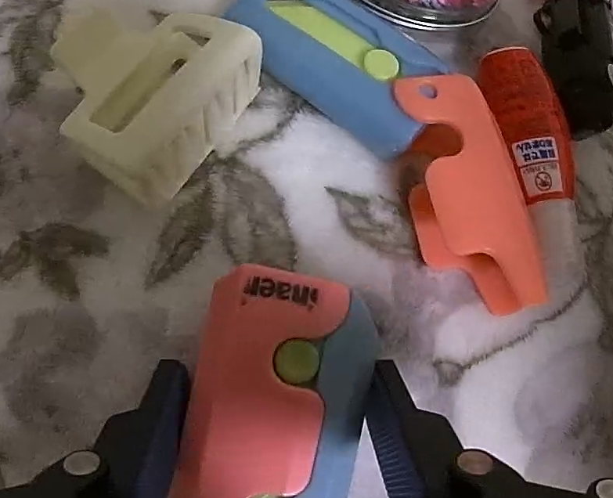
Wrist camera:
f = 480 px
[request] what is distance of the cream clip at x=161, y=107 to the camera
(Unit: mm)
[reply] Estimated at 109 millimetres.
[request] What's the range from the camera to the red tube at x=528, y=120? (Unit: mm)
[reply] Around 133 millimetres.
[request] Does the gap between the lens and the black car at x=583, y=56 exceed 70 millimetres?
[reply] yes
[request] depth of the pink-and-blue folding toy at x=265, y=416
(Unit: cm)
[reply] Looks like 10.3 centimetres.
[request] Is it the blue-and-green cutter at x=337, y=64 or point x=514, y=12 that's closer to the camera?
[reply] The blue-and-green cutter at x=337, y=64 is closer to the camera.
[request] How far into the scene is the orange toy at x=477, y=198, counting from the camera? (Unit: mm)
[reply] Its depth is about 121 millimetres.
